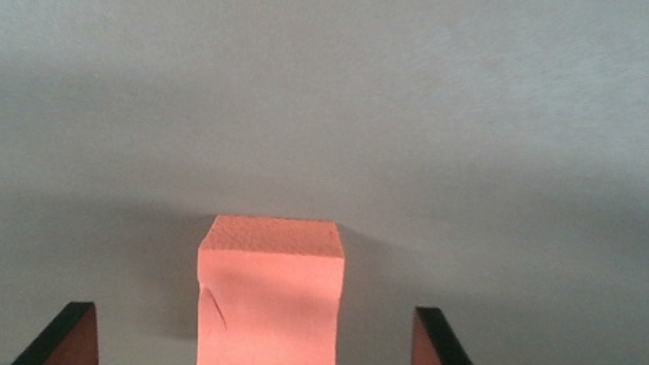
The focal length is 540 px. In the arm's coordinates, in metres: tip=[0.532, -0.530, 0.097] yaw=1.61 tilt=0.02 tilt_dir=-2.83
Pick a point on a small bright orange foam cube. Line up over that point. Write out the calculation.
Small bright orange foam cube: pixel (269, 310)
Spot straight below the gripper: (263, 283)
Offset right in the picture ~ 0.002 m
Offset up in the picture ~ -0.011 m
Picture right, in the arm's axes = (cos(yaw), sin(yaw)) = (cos(1.61), sin(1.61)) = (-0.039, 0.999)
Picture up, in the arm's axes = (-sin(yaw), cos(yaw)) = (-0.999, -0.039)
Move = offset right * picture right + offset up * picture up = 0.002 * (-0.039, 0.999) + (-0.011) * (-0.999, -0.039) = (0.011, 0.002) m
New position = tip + move = (0.532, -0.530) + (0.011, 0.002) = (0.543, -0.528) m
Distance to move = sqrt(0.011**2 + 0.002**2) = 0.011 m
Already lined up (within 0.02 m)? 0.011 < 0.02, so yes
